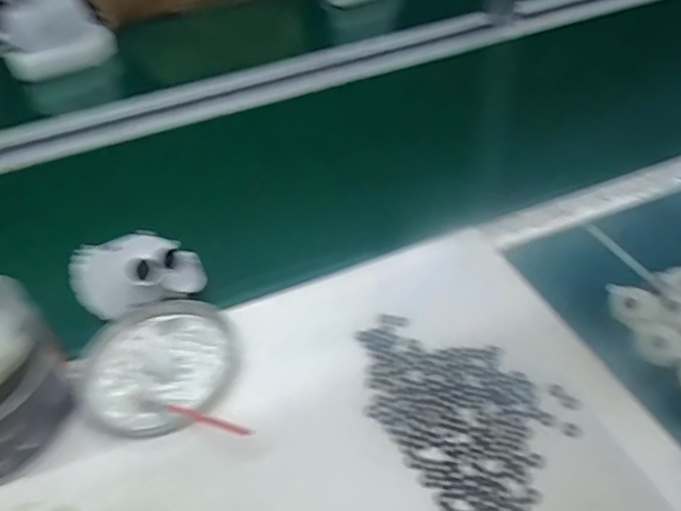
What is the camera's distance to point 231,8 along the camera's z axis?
3.788 feet

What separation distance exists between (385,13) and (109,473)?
3.141 ft

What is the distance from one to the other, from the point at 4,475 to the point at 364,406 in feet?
0.878

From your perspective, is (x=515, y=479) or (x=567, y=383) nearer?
(x=515, y=479)

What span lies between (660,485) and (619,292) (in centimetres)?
15.0

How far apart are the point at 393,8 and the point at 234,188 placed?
0.502m

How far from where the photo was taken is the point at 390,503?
36.1cm

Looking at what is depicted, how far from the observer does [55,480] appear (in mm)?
396

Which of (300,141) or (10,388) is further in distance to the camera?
(300,141)

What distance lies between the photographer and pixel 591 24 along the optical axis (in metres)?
0.869

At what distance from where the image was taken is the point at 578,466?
1.211ft

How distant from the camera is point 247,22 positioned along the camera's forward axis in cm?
117.3

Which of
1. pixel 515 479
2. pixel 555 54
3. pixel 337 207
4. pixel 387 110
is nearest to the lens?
pixel 515 479

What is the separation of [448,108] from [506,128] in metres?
0.138

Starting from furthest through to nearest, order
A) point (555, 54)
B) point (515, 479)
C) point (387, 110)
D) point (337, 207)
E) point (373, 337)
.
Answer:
point (337, 207) → point (387, 110) → point (555, 54) → point (373, 337) → point (515, 479)

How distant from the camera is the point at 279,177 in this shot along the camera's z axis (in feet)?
4.079

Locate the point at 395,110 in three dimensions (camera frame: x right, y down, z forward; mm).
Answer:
(107, -284, 1072)

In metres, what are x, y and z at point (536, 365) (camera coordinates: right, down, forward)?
(0.154, 0.086, 0.428)

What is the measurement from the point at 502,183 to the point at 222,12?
0.711 meters

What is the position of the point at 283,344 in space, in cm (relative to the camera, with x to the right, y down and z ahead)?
(-4.9, 7.6, 47.0)

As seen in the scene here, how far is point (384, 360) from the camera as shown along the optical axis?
45.1 cm

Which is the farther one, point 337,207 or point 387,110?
point 337,207

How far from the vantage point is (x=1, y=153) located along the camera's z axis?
95.0 cm
